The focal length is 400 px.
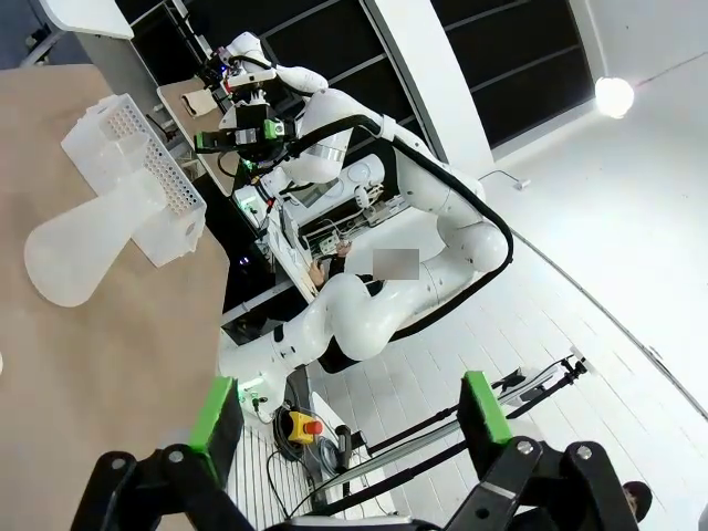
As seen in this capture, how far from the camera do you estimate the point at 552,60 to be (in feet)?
12.98

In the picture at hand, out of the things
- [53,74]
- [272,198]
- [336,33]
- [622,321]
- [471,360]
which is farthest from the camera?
[336,33]

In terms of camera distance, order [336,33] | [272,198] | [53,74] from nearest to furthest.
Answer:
[53,74], [272,198], [336,33]

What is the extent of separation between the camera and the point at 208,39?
3.64 meters

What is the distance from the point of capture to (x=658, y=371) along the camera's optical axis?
1761 mm

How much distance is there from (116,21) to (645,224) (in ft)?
11.26

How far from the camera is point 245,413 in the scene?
0.87m

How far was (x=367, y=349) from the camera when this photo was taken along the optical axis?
0.82m

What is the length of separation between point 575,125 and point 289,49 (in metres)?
3.47

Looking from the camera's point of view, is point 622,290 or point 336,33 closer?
point 622,290

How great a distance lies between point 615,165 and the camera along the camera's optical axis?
3203 mm

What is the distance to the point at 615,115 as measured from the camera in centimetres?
247.0

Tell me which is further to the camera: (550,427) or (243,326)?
(243,326)

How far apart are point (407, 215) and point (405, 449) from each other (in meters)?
4.06

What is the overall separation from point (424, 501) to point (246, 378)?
1.57 m

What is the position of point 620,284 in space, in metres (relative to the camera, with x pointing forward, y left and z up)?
(2.336, -1.844, -0.087)

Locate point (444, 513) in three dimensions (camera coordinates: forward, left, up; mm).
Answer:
(1812, -485, -1272)

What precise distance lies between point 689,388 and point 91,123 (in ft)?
8.51

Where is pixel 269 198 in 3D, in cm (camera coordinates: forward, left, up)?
(193.7, 40.9, 36.4)

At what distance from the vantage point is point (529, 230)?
10.960 ft

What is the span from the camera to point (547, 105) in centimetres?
428.8

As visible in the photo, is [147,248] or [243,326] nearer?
[147,248]

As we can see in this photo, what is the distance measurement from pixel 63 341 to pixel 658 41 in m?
4.60
